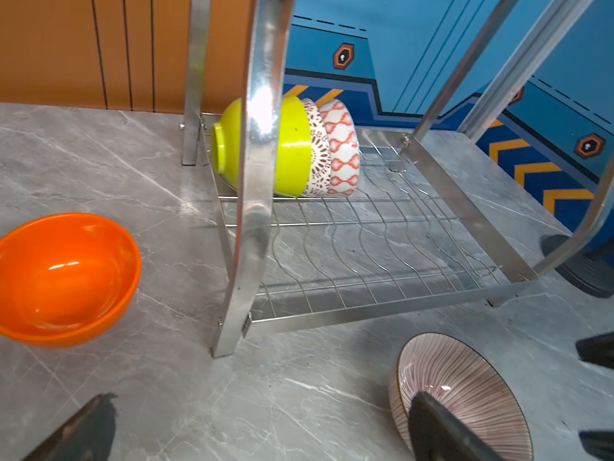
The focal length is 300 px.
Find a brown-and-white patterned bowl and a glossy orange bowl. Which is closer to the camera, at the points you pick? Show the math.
Brown-and-white patterned bowl: pixel (441, 367), depth ~ 29.8 cm
Glossy orange bowl: pixel (57, 278), depth ~ 26.5 cm
Depths: 26.5 < 29.8
Closer to the camera: glossy orange bowl
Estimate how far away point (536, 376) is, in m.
0.359
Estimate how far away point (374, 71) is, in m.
0.614
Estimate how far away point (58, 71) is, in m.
0.440
